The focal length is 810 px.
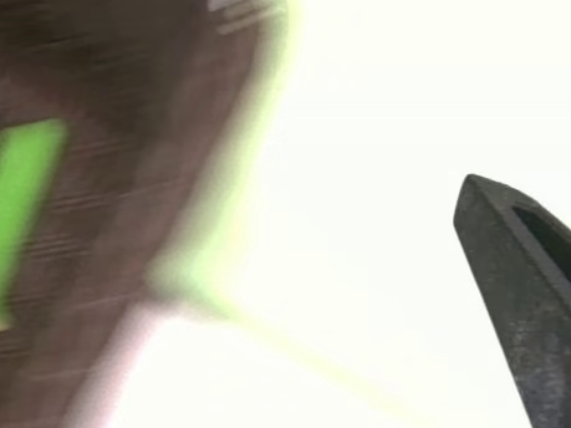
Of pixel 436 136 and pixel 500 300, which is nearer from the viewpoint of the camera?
pixel 500 300

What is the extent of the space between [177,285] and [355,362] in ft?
0.235

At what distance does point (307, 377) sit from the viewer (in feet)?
0.997

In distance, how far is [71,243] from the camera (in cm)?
29.8

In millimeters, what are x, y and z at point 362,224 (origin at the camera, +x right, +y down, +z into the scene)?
(27, 4, 313)

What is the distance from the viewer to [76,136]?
1.001ft

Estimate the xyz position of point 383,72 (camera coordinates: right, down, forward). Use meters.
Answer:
(0.036, -0.054, 0.323)

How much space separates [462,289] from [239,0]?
143 millimetres

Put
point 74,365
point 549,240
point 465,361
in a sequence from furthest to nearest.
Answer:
point 465,361 → point 74,365 → point 549,240

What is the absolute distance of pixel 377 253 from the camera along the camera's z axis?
1.022ft

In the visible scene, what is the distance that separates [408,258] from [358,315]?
2.8 cm

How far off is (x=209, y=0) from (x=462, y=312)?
15.2 cm

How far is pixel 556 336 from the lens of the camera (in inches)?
4.08

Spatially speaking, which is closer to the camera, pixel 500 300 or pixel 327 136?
pixel 500 300

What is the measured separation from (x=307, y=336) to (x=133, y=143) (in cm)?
9.8

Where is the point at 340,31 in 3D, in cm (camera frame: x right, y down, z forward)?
(2.0, -7.1, 32.5)

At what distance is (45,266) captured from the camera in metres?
0.296

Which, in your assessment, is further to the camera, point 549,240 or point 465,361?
point 465,361

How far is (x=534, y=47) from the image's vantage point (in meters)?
0.326

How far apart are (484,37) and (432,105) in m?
0.033

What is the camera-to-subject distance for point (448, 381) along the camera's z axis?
30.5 centimetres

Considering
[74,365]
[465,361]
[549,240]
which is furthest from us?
[465,361]

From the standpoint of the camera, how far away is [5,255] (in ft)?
0.970
